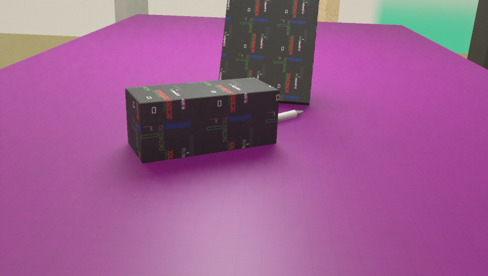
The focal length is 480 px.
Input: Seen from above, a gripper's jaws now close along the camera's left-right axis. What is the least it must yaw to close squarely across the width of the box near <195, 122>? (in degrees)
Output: 63
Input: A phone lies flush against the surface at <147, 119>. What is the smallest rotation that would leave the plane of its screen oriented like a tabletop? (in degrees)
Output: 90
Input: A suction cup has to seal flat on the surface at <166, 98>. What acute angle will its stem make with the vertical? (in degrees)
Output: 1
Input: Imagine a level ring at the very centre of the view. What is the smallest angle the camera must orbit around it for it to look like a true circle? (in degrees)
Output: 69
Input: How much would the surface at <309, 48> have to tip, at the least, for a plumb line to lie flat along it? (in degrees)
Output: 25
